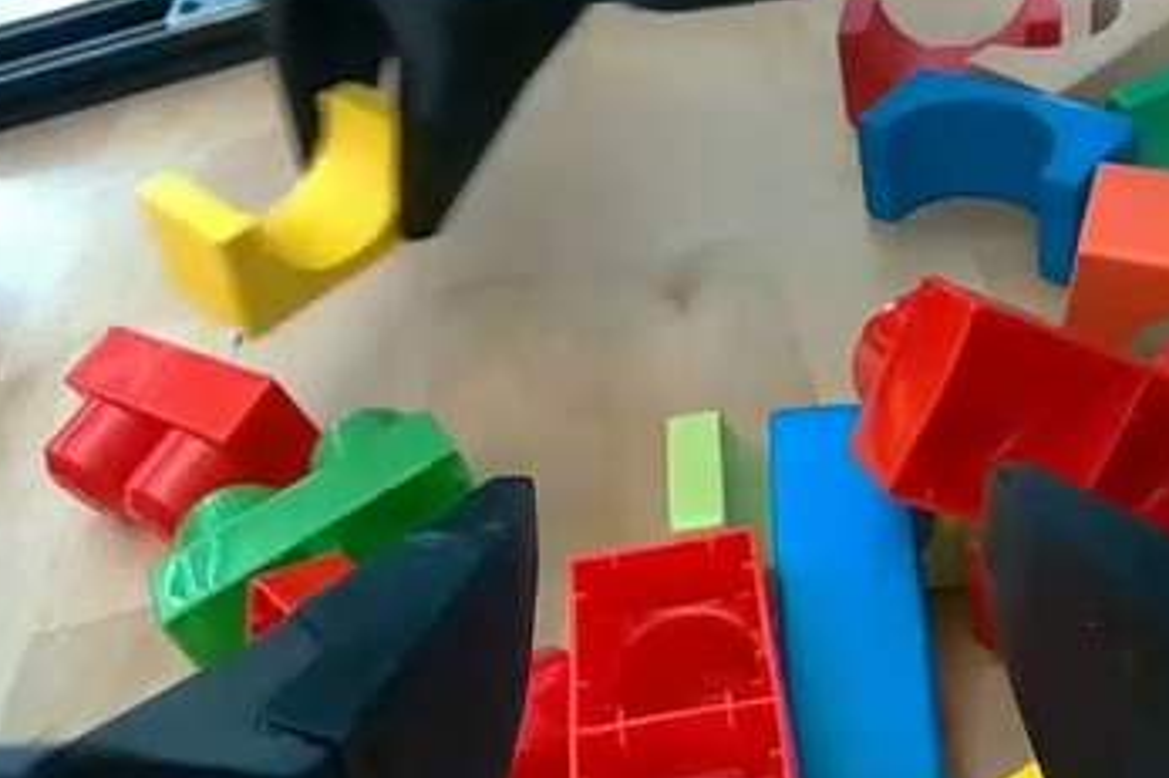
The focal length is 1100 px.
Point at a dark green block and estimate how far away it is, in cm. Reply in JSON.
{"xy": [389, 479], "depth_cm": 21.3}
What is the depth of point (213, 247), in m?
0.23
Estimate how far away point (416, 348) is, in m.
0.29
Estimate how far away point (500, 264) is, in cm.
31.2
